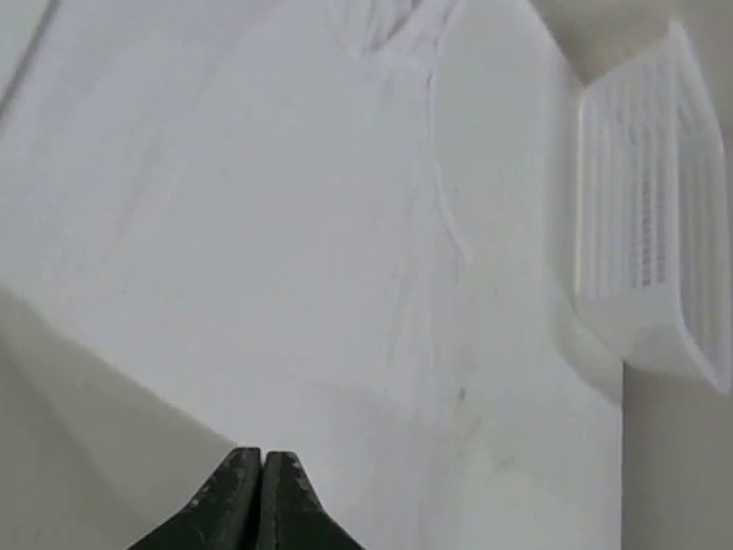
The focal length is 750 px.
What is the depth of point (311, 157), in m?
0.443
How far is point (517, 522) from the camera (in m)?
0.624
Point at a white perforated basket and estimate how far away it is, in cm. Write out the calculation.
Position in the image: (652, 184)
Opposite edges: (646, 53), (656, 372)
Size in the image = sqrt((656 - 646)^2 + (372 - 53)^2) = 319 px
True size: about 32.5 cm
Distance = focal length * true size / size in the image = 750 * 32.5 / 319 = 76.4 cm
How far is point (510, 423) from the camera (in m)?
0.626
